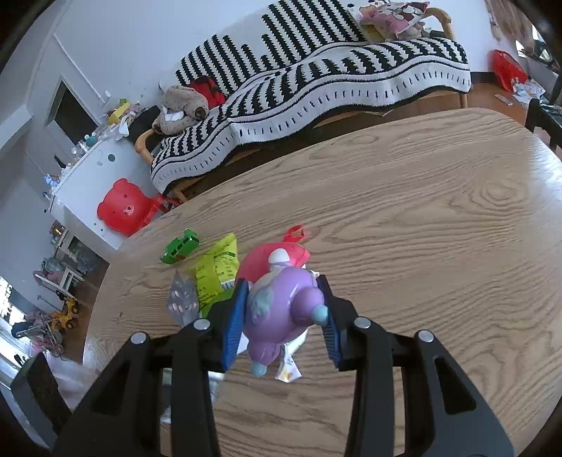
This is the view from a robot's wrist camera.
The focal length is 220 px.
How far does the camera sit from the purple toy at (281,309)? Measure in metres.
Answer: About 0.100 m.
the camera and point (261,253) less than 0.3 m apart?
Answer: yes
Say which is nearer to the lens: point (154,139) or point (351,82).
Answer: It's point (351,82).
Is point (344,266) at less than 0.11 m from the camera?
Answer: no
So how far away from us is point (321,317) in this picture? Measure in metres.
Answer: 0.087 m from the camera.
For this image, determine the depth of point (424,148). Measure in metres.
Answer: Maybe 0.241 m.
